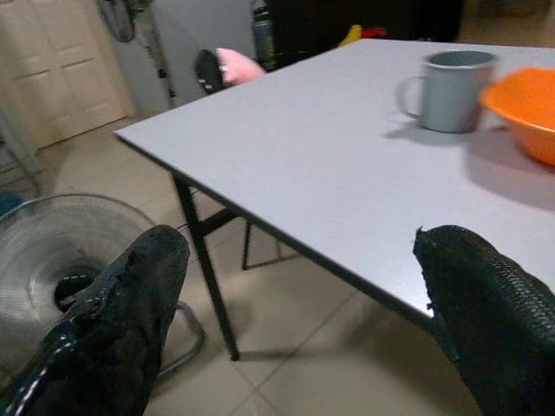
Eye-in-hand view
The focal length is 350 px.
between the surface at (512, 81) and the surface at (116, 374) which is further from camera
The surface at (512, 81).
how far away is the surface at (457, 88) from the camera in this shot
Roughly 39.7 centimetres.
Looking at this photo, what's the depth of the surface at (323, 217)?
Roughly 32.7 centimetres.
From where this photo was taken, how far away is the surface at (378, 124)?
Roughly 47.4 centimetres.
Under 70 centimetres from the camera, the surface at (538, 149)? Return a boolean.
True
How far is the surface at (538, 149) away from the surface at (323, 217)?
Roughly 21.6 centimetres.
Estimate the camera's range to the surface at (525, 393).
Roughly 6.1 centimetres.
distance the surface at (378, 124) and the surface at (525, 393)
Roughly 44.6 centimetres.
